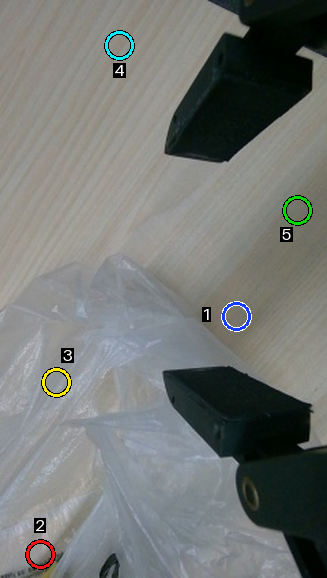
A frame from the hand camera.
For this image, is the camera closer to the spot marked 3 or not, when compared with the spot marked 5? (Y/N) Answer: N
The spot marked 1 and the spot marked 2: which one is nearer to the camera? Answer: The spot marked 1
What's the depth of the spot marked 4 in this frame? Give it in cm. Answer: 20.7 centimeters
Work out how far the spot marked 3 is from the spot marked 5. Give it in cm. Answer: 19.5 centimeters
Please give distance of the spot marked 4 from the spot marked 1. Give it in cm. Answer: 20.5 centimeters
